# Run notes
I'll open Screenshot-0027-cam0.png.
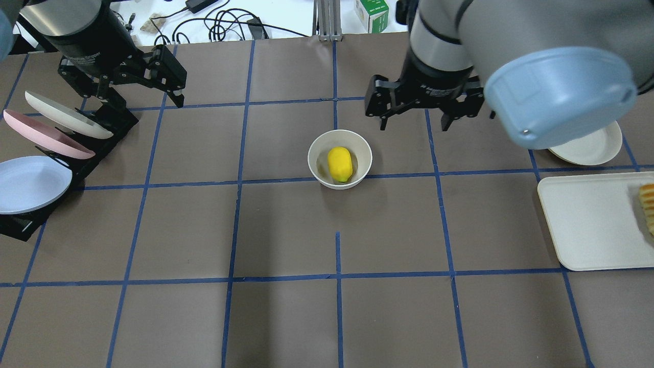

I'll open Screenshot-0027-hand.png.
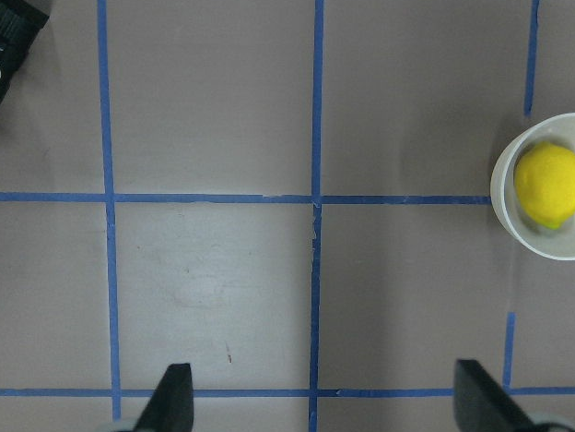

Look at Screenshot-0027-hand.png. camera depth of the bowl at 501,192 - 45.2cm
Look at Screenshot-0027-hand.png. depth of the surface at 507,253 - 52.2cm
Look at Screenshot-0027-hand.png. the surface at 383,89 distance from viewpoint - 48.5cm
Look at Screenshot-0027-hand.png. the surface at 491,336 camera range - 53.9cm
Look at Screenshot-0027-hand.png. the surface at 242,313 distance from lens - 52.9cm
